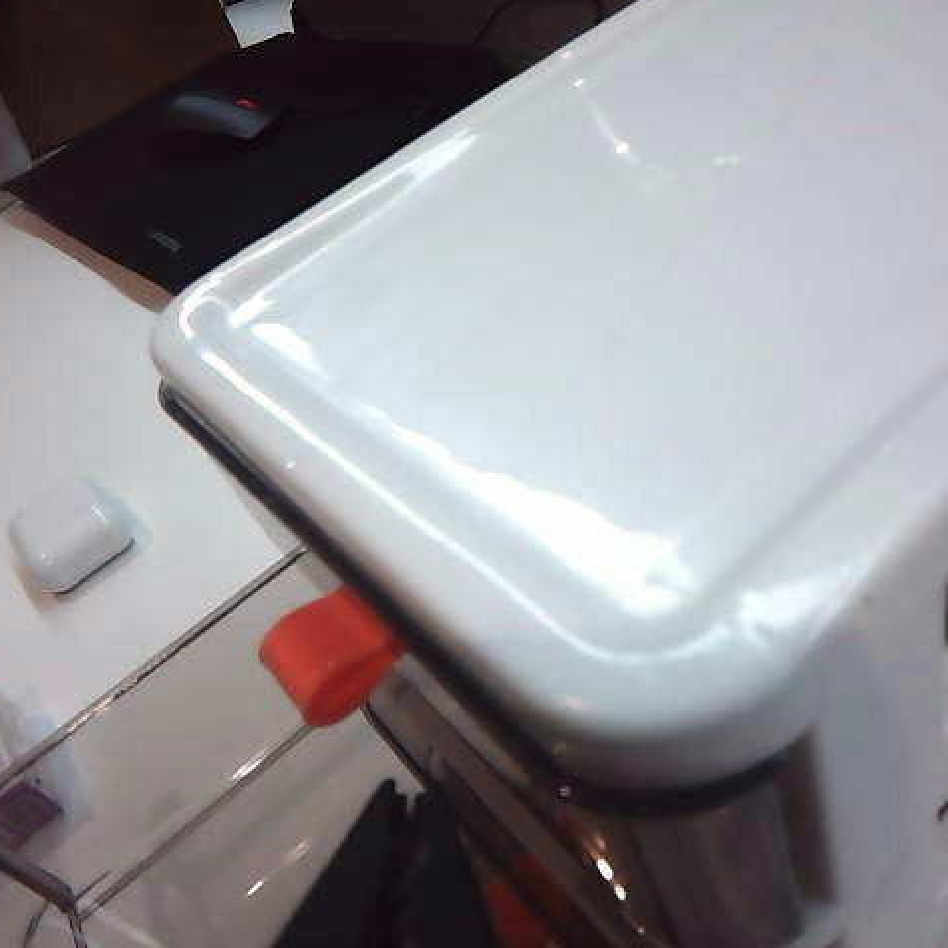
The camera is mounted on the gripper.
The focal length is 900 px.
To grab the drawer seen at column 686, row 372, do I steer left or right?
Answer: Right
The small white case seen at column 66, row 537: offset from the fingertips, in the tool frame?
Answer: 6.8 inches left, 5.4 inches down and 9.3 inches forward
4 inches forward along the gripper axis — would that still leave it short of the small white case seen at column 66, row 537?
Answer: Yes
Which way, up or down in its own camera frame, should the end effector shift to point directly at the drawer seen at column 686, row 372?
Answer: Up
